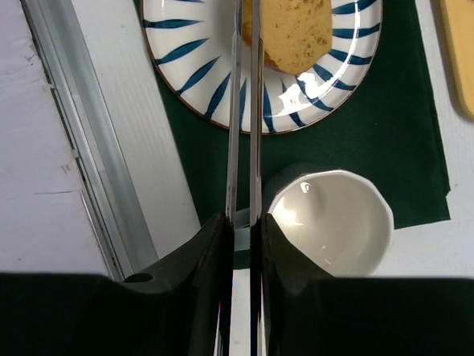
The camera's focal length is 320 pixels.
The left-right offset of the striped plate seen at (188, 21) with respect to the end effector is 54 mm left.
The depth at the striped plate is 268 mm.
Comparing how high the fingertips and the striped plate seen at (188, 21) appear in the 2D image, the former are lower.
